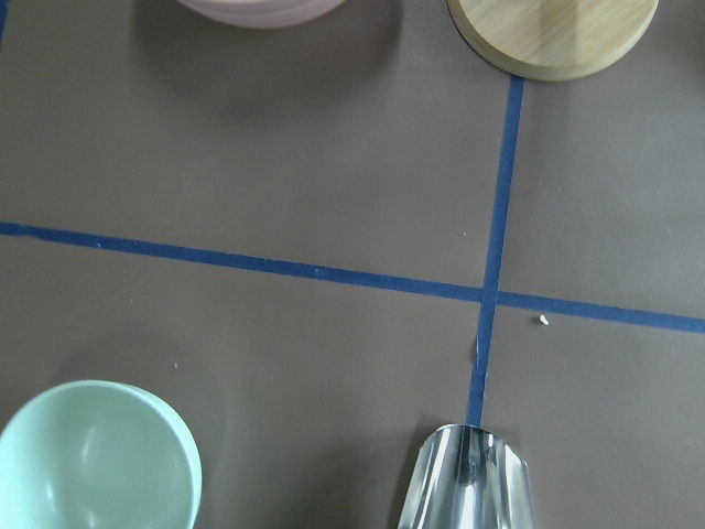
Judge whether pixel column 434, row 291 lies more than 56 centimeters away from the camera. No.
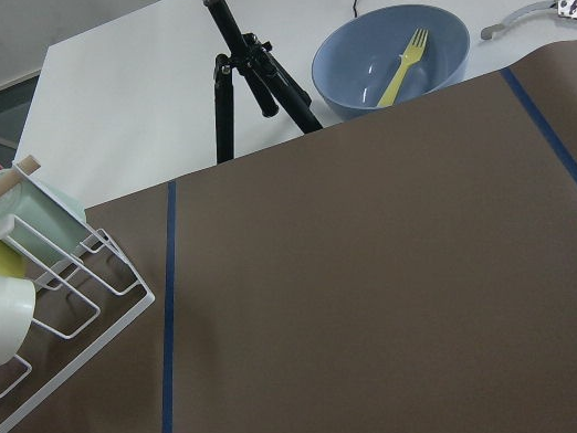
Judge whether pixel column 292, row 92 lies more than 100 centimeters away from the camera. No.
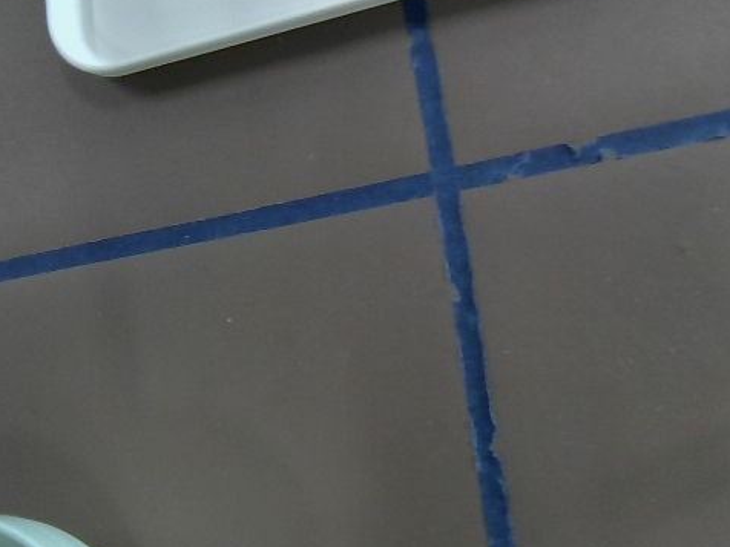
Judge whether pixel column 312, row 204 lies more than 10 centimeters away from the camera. Yes.
